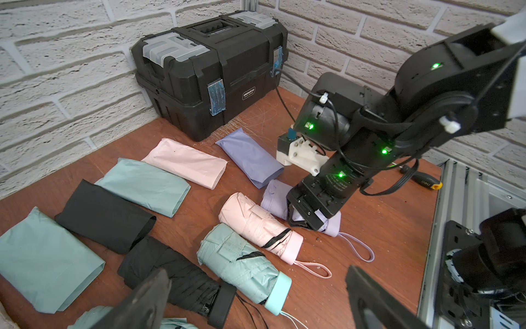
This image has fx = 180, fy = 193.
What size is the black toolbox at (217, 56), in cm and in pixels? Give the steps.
Actual size ~ 41.4 cm
Edges: (152, 103), (272, 18)
Apparent size = sqrt((272 - 152)**2 + (103 - 18)**2) = 147 px
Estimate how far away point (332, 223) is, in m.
0.360
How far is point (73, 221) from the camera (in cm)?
32.2
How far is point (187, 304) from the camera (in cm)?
25.6
